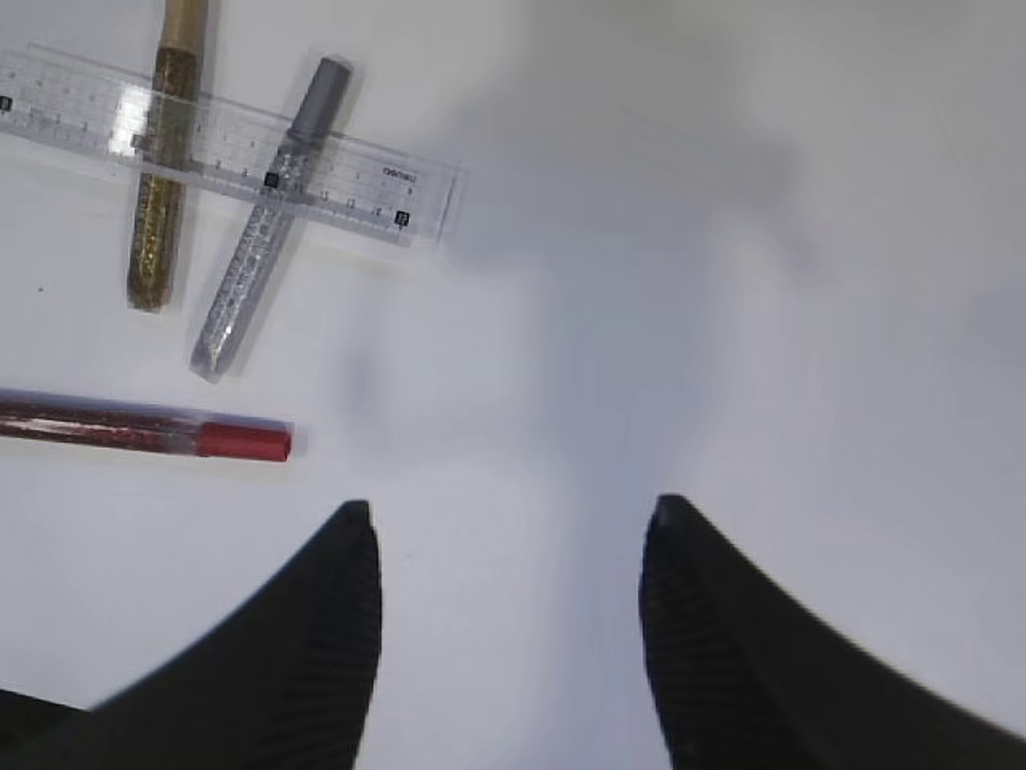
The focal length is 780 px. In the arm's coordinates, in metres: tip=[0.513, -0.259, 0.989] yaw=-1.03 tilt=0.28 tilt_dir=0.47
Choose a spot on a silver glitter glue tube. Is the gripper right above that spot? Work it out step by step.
Silver glitter glue tube: at (268, 225)
Where the gripper would land: (489, 347)
Gap right in the picture ≈ -0.085 m
Gap up in the picture ≈ 0.049 m
Picture right, in the arm's axes = (cos(yaw), sin(yaw)) = (cos(-1.03), sin(-1.03)) = (0.515, -0.857)
Picture up, in the arm's axes = (-sin(yaw), cos(yaw)) = (0.857, 0.515)
Move = gap right × picture right + gap up × picture up = -0.085 × (0.515, -0.857) + 0.049 × (0.857, 0.515) = (-0.002, 0.098) m
Goal = tip + move = (0.513, -0.259) + (-0.002, 0.098) = (0.511, -0.161) m
Length of the move = √((-0.002)² + 0.098²) = 0.098 m
Lined up (within 0.02 m)? 0.098 ≥ 0.02, so no
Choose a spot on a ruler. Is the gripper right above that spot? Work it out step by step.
Ruler: at (66, 103)
Where the gripper would land: (489, 347)
Gap right in the picture ≈ -0.161 m
Gap up in the picture ≈ 0.095 m
Picture right, in the arm's axes = (cos(yaw), sin(yaw)) = (cos(-1.03), sin(-1.03)) = (0.515, -0.857)
Picture up, in the arm's axes = (-sin(yaw), cos(yaw)) = (0.857, 0.515)
Move = gap right × picture right + gap up × picture up = -0.161 × (0.515, -0.857) + 0.095 × (0.857, 0.515) = (-0.002, 0.187) m
Goal = tip + move = (0.513, -0.259) + (-0.002, 0.187) = (0.511, -0.072) m
Length of the move = √((-0.002)² + 0.187²) = 0.187 m
Lined up (within 0.02 m)? 0.187 ≥ 0.02, so no
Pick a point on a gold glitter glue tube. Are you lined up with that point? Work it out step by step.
Gold glitter glue tube: at (177, 72)
Where the gripper would land: (489, 347)
Gap right in the picture ≈ -0.116 m
Gap up in the picture ≈ 0.104 m
Picture right, in the arm's axes = (cos(yaw), sin(yaw)) = (cos(-1.03), sin(-1.03)) = (0.515, -0.857)
Picture up, in the arm's axes = (-sin(yaw), cos(yaw)) = (0.857, 0.515)
Move = gap right × picture right + gap up × picture up = -0.116 × (0.515, -0.857) + 0.104 × (0.857, 0.515) = (0.029, 0.153) m
Goal = tip + move = (0.513, -0.259) + (0.029, 0.153) = (0.542, -0.106) m
Length of the move = √(0.029² + 0.153²) = 0.156 m
Lined up (within 0.02 m)? 0.156 ≥ 0.02, so no
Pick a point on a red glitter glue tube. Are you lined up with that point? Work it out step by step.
Red glitter glue tube: at (44, 417)
Where the gripper would land: (489, 347)
Gap right in the picture ≈ -0.170 m
Gap up in the picture ≈ -0.024 m
Picture right, in the arm's axes = (cos(yaw), sin(yaw)) = (cos(-1.03), sin(-1.03)) = (0.515, -0.857)
Picture up, in the arm's axes = (-sin(yaw), cos(yaw)) = (0.857, 0.515)
Move = gap right × picture right + gap up × picture up = -0.170 × (0.515, -0.857) + (-0.024) × (0.857, 0.515) = (-0.108, 0.133) m
Goal = tip + move = (0.513, -0.259) + (-0.108, 0.133) = (0.405, -0.126) m
Length of the move = √((-0.108)² + 0.133²) = 0.171 m
Lined up (within 0.02 m)? 0.171 ≥ 0.02, so no
